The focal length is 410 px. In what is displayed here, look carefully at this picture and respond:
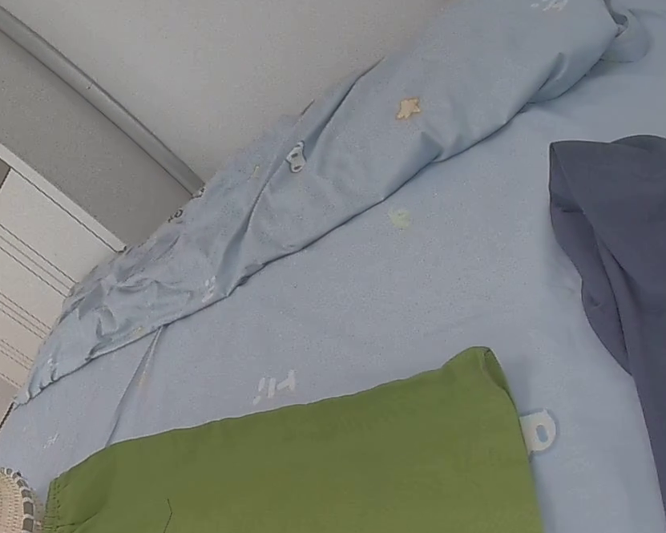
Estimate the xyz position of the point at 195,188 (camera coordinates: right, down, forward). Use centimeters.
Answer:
(-54.4, -33.7, 169.1)

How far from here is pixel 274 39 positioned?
4.507ft

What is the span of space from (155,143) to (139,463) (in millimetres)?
1476

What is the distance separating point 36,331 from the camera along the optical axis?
5.243ft

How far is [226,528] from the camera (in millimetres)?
274

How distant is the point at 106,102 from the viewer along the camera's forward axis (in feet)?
4.784

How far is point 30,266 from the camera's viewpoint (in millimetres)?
1338

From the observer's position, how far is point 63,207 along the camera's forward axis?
3.882 feet

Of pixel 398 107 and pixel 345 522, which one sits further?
pixel 398 107

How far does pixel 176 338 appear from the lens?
61.1 centimetres

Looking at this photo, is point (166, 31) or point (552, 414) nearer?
point (552, 414)

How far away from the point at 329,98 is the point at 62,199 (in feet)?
3.180

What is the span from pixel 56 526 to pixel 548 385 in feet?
1.727

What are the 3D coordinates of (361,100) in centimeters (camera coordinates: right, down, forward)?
(4.7, -23.5, 61.6)

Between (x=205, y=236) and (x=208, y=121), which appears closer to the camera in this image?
(x=205, y=236)

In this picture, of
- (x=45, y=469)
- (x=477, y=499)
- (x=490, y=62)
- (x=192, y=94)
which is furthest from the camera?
(x=192, y=94)

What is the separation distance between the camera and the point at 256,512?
0.901ft

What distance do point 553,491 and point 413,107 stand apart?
0.435 meters

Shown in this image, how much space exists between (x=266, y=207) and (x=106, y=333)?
46.5 cm

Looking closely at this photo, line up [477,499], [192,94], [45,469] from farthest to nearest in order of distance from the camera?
[192,94]
[45,469]
[477,499]

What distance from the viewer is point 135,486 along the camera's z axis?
1.164 feet

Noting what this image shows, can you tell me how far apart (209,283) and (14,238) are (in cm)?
115.4

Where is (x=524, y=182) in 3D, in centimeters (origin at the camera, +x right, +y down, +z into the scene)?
(17.9, -8.2, 40.1)
